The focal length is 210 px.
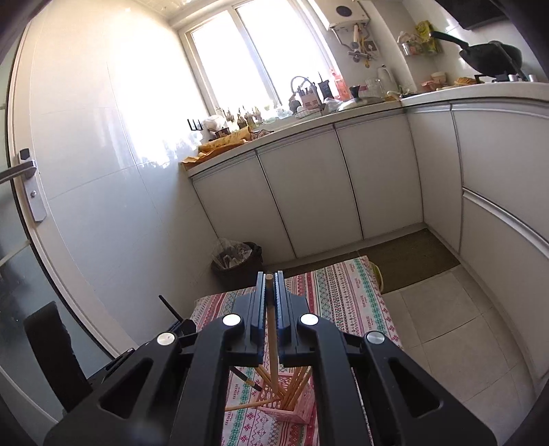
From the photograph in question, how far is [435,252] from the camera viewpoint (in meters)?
0.84

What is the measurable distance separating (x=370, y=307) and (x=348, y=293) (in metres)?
0.08

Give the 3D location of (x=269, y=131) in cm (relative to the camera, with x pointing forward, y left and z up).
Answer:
(106.6, 0.9, 51.7)

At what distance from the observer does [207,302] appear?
0.69 m

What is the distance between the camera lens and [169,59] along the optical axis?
103.7 centimetres

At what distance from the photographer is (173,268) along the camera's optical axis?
78.8 centimetres

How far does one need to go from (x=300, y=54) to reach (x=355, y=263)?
5.170 feet

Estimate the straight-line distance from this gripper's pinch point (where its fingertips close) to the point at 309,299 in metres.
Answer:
0.47

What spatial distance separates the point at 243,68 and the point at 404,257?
5.710ft

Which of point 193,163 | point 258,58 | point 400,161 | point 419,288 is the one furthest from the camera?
point 258,58

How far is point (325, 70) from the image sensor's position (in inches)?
48.46

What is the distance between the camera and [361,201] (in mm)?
1010

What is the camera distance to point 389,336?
35.3 cm

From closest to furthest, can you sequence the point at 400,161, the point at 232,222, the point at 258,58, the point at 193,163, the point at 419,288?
the point at 419,288
the point at 400,161
the point at 193,163
the point at 232,222
the point at 258,58

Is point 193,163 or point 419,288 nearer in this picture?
point 419,288

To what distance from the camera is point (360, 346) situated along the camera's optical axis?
0.215 ft

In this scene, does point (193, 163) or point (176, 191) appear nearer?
point (176, 191)

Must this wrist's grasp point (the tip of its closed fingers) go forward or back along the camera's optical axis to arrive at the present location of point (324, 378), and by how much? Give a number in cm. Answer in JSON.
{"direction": "back", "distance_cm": 8.2}

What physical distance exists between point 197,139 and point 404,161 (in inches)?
49.19

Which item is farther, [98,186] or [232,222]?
[232,222]

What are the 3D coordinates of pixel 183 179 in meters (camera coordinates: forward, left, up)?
(1.016, 0.456, 0.247)

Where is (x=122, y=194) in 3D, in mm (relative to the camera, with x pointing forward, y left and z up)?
(617, 530, 117)

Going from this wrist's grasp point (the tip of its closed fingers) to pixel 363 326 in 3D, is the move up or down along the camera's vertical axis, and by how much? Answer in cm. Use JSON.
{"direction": "down", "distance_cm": 18.9}

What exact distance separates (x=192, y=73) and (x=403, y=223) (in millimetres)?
1942

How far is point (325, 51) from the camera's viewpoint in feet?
3.74

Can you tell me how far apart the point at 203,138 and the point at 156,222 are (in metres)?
0.84

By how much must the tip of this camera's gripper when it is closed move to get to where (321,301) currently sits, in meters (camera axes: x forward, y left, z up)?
(0.402, -0.135, -0.163)
